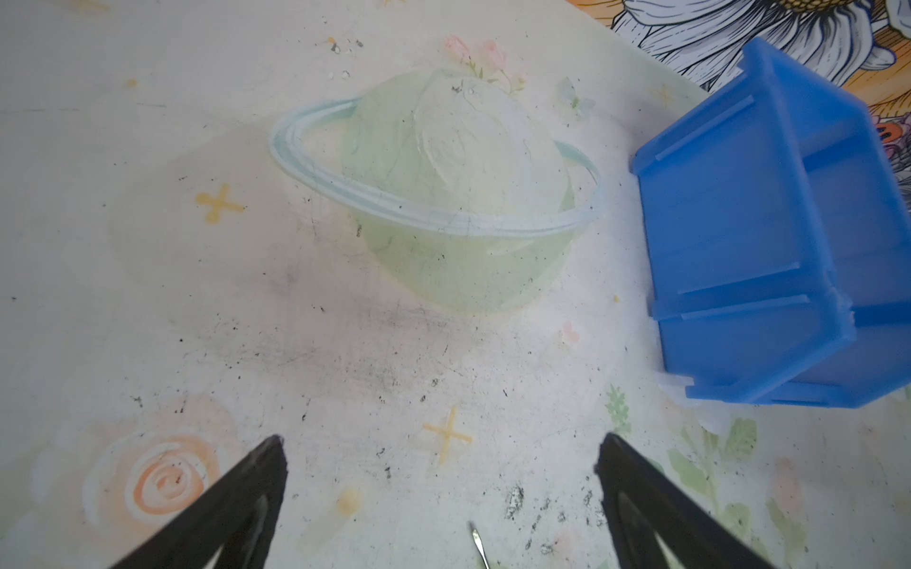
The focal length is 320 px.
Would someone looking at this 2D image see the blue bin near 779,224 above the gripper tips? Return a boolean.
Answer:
true
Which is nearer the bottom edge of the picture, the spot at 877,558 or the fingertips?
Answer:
the spot at 877,558
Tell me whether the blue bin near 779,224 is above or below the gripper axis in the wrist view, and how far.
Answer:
up by 2.4 cm
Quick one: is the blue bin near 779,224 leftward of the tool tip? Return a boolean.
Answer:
false
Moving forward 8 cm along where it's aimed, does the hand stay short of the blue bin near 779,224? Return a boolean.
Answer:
true
